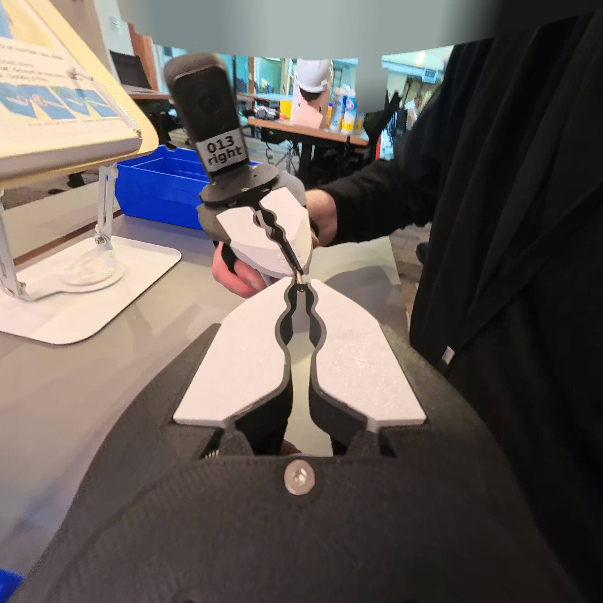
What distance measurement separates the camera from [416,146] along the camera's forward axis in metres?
0.342

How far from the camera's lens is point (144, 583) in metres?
0.037

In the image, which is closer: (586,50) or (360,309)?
(360,309)

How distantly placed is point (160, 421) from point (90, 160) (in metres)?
0.351

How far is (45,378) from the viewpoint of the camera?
24.7cm

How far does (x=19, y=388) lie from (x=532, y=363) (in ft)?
1.442

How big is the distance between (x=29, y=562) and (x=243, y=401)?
0.226 m

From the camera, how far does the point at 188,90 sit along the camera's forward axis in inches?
6.99

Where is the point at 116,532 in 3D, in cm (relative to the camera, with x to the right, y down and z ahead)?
(-3.1, 3.8, 4.2)

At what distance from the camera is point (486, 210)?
0.758 ft

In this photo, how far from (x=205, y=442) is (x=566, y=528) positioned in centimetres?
24.9

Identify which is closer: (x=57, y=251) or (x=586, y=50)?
(x=586, y=50)

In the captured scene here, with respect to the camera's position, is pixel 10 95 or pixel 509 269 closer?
pixel 509 269

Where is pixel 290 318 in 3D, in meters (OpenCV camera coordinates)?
(-0.005, 0.007, 0.101)

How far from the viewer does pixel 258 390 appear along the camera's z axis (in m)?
0.070

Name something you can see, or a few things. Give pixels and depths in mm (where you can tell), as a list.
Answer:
- small nut (298, 277)
- blue bin (156, 192): 478 mm
- grey table (81, 375): 255 mm

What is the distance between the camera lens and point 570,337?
0.541 ft

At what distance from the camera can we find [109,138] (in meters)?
0.285
